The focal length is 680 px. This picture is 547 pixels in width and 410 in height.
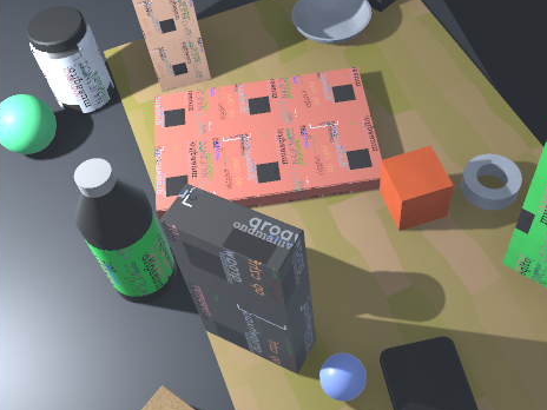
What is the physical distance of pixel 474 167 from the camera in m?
0.692

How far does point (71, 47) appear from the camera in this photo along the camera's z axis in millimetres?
739

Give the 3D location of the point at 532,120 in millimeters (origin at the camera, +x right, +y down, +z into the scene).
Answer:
(622, -203, 1617)

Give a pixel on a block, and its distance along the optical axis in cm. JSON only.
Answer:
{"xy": [415, 187], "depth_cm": 64.5}

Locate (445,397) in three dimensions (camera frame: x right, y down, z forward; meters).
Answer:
(0.145, 0.163, 0.574)

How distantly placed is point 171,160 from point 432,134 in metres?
0.287

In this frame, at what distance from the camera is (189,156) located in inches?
29.10

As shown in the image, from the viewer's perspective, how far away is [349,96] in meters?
0.767

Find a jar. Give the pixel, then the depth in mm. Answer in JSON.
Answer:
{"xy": [70, 59], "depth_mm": 745}

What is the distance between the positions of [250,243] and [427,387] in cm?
22.7

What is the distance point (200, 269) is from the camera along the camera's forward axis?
1.704ft

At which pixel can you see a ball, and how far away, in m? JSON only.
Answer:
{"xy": [343, 377], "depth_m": 0.562}

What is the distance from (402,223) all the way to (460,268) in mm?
70

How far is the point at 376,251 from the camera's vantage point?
0.670 metres

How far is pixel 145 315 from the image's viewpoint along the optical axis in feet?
2.161

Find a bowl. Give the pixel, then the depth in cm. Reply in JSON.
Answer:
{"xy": [331, 14], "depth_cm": 86.8}

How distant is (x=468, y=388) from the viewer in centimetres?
57.6
